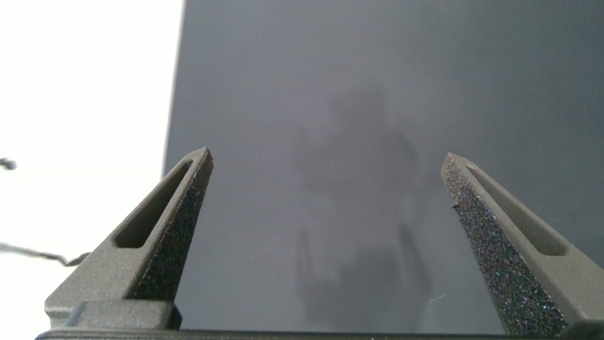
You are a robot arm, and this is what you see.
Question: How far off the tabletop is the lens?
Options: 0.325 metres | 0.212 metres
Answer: 0.325 metres

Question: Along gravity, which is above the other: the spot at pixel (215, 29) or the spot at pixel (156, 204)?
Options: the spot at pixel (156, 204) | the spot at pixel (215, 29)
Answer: the spot at pixel (156, 204)

